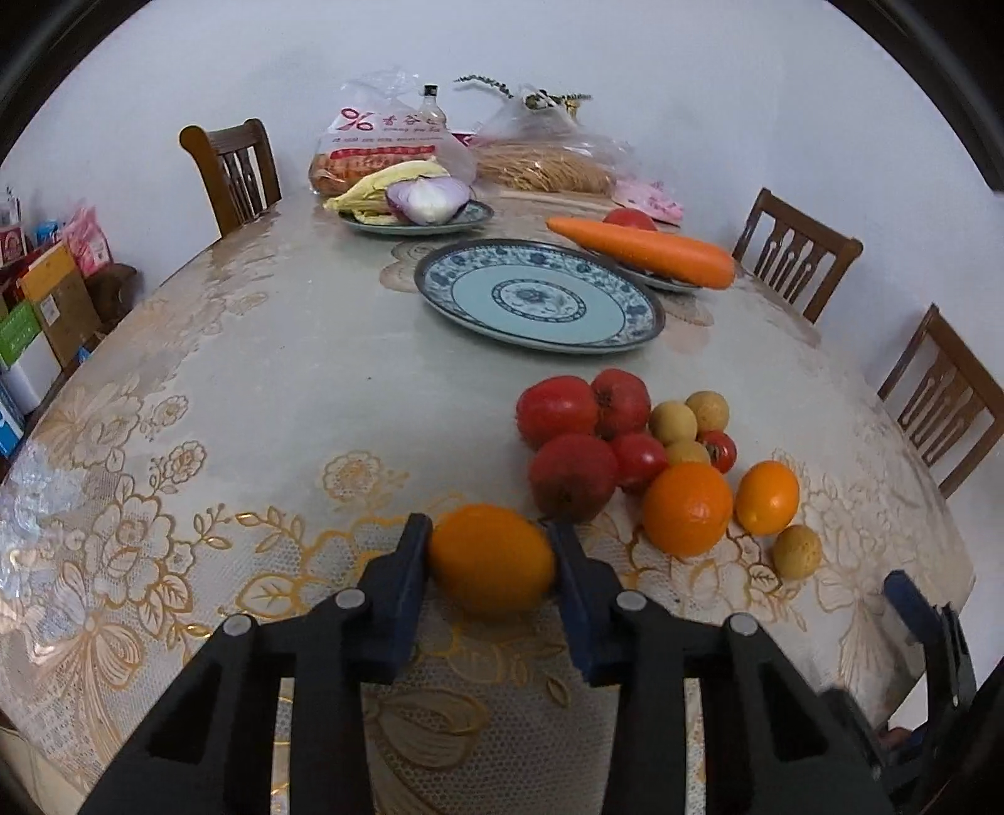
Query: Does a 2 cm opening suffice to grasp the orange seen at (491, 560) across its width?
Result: No.
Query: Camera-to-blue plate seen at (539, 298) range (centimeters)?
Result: 26.1 cm.
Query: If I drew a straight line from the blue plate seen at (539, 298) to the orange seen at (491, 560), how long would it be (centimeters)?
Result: 21.2 cm.
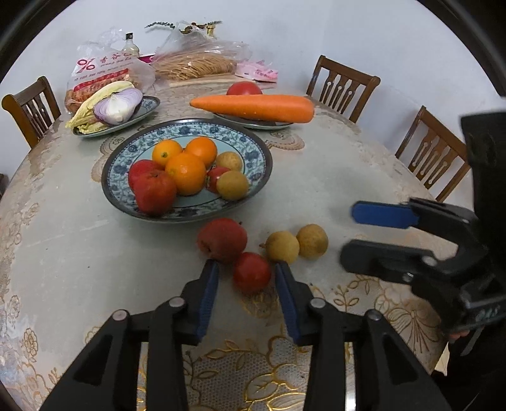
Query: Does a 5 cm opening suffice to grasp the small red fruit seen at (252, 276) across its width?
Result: Yes.
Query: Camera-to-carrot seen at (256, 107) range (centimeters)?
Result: 24.1 cm.
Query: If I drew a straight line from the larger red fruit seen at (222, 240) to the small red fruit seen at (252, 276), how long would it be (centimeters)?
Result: 2.8 cm.
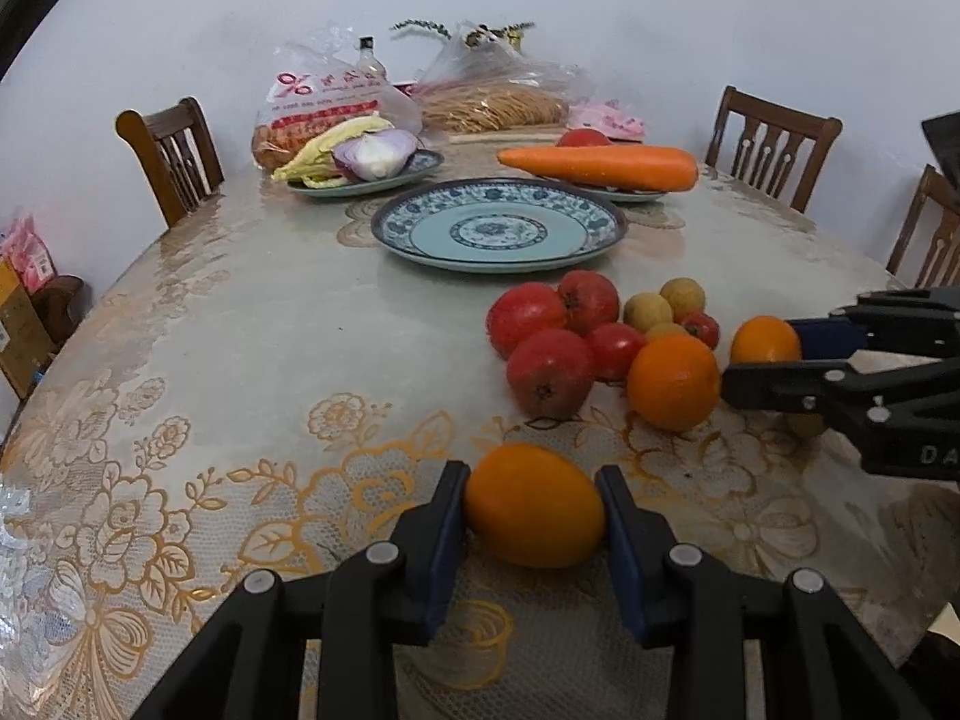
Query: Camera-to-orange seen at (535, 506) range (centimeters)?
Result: 9.2 cm.
